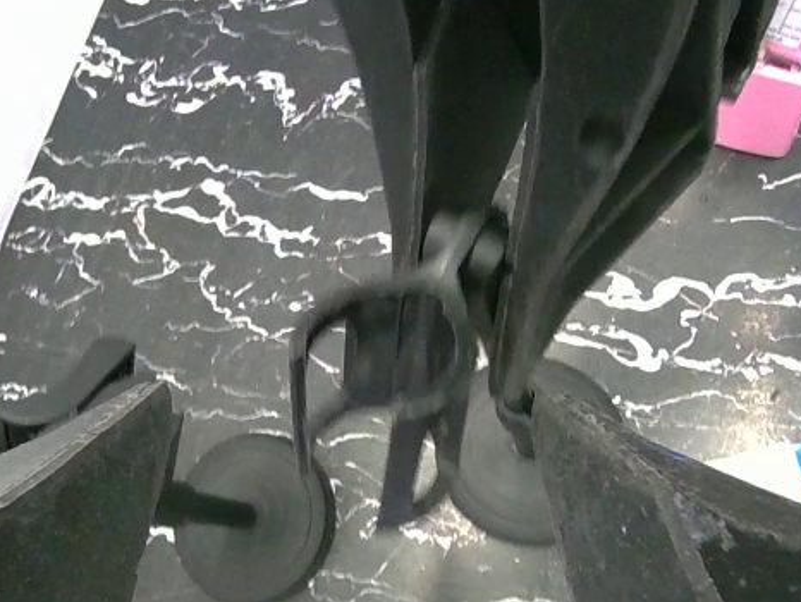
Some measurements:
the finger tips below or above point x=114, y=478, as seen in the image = above
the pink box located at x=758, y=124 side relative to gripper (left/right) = right
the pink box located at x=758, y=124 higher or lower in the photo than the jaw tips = higher
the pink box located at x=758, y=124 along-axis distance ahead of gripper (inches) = 11.4
